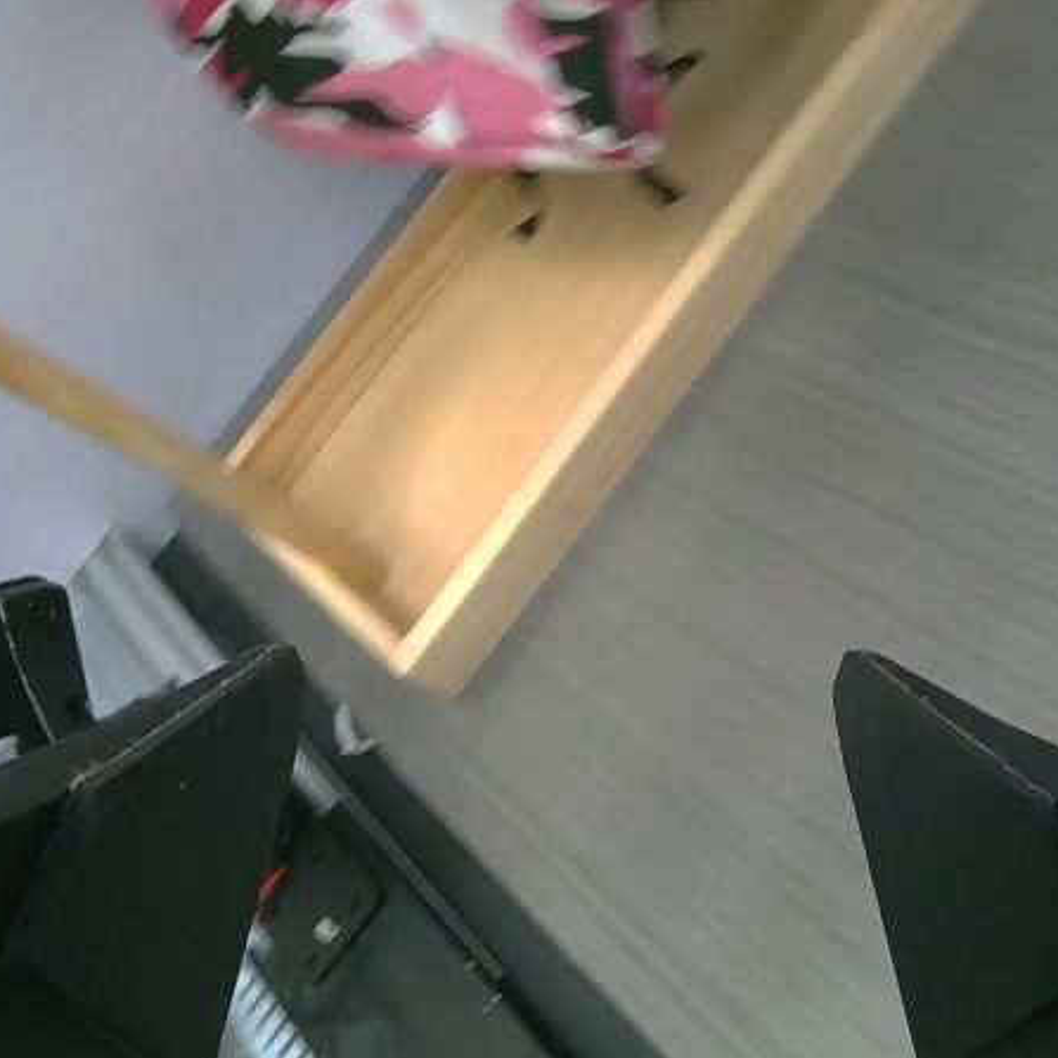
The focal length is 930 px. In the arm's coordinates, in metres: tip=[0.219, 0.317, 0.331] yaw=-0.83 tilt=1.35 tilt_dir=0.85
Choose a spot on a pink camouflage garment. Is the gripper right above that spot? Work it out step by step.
Pink camouflage garment: pixel (491, 81)
Where the gripper would land: (889, 887)
Error right in the picture ≈ -0.100 m
Error up in the picture ≈ 0.338 m
Picture right, in the arm's axes = (cos(yaw), sin(yaw)) = (cos(-0.83), sin(-0.83)) = (0.675, -0.738)
Picture up, in the arm's axes = (-sin(yaw), cos(yaw)) = (0.738, 0.675)
Move = error right × picture right + error up × picture up = -0.100 × (0.675, -0.738) + 0.338 × (0.738, 0.675) = (0.182, 0.302) m
Target = tip + move = (0.219, 0.317) + (0.182, 0.302) = (0.401, 0.619) m
Distance to move = √(0.182² + 0.302²) = 0.353 m
Lined up (within 0.02 m)? 0.353 ≥ 0.02, so no
